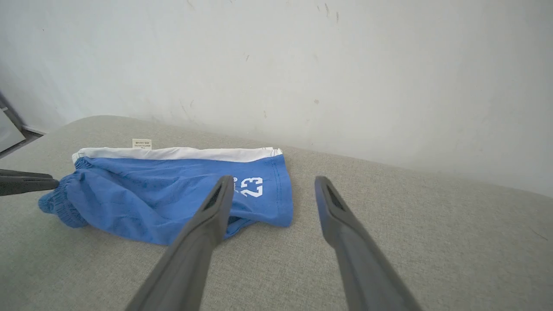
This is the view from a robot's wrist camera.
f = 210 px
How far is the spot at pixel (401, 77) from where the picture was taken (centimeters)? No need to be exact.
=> 37 cm.
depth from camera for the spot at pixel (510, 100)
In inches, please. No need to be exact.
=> That's 13 in.
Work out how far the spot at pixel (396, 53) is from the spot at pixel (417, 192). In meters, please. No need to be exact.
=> Close to 0.23 m.
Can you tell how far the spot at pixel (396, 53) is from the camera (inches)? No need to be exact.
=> Depth: 14 in.
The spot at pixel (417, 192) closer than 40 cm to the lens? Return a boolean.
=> True
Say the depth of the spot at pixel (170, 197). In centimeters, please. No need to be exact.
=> Around 26 cm.
